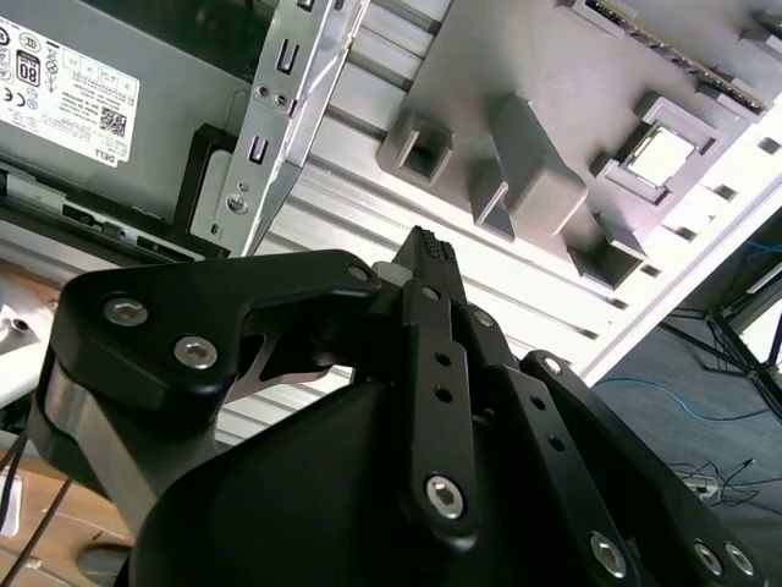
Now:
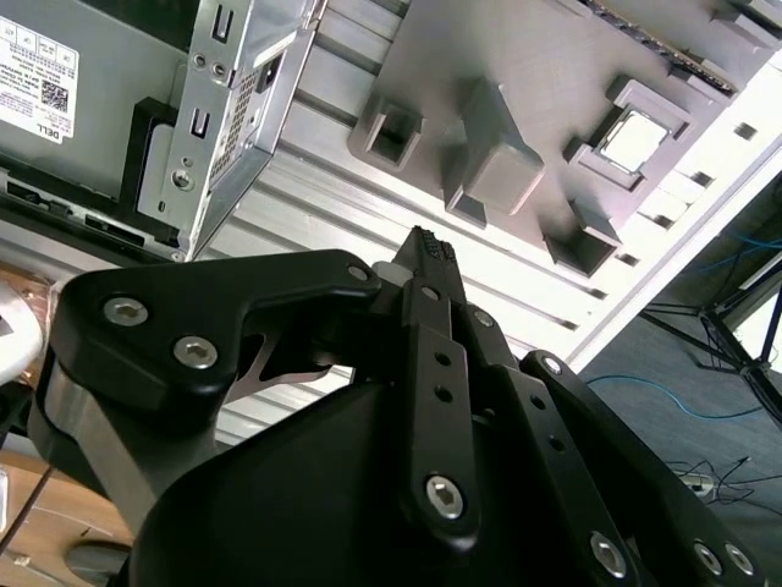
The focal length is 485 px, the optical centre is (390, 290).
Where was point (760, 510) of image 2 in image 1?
[764, 512]
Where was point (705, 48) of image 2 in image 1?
[733, 66]
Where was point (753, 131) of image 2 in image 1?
[777, 145]
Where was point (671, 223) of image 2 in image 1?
[693, 235]
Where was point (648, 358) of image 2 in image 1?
[653, 361]
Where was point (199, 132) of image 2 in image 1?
[257, 159]
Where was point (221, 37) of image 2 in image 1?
[285, 69]
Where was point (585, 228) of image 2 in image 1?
[612, 241]
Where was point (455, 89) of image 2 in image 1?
[485, 105]
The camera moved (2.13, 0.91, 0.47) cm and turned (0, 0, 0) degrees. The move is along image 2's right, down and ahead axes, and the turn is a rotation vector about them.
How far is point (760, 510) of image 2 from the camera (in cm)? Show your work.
Match in image 1: (764, 512)
Lens distortion: small
With the camera's turn undone = (764, 512) rotated by (0, 0, 0) degrees = (764, 512)
Parallax in x = 764 − 760 = 4 px, too small to triangulate
Estimated depth ≈ 205.8 cm
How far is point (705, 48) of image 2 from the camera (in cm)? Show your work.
Match in image 1: (733, 66)
Lens distortion: small
With the camera's turn undone = (733, 66) rotated by (0, 0, 0) degrees = (733, 66)
Parallax in x = 733 − 705 = 28 px
Pixels from centre = 733 − 390 = 343 px
Depth = (focal length × move right − pixels from centre × move ahead) ÷ parallax = (485 × 2.13 − 343 × 0.47) ÷ 28 = (1033.05 − 161.21) ÷ 28 = 871.84 ÷ 28 = 31.1 cm
